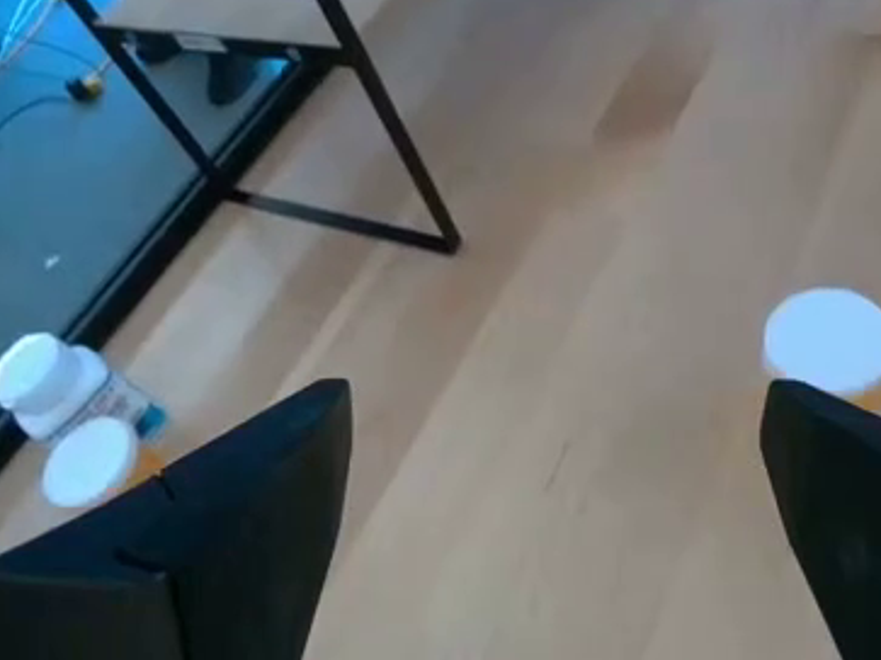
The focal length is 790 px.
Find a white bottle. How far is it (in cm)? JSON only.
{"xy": [57, 384], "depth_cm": 39.0}
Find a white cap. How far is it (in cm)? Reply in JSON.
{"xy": [828, 340], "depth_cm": 28.7}
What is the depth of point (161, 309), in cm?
51.3
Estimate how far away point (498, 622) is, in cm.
32.9
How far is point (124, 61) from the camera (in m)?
0.469
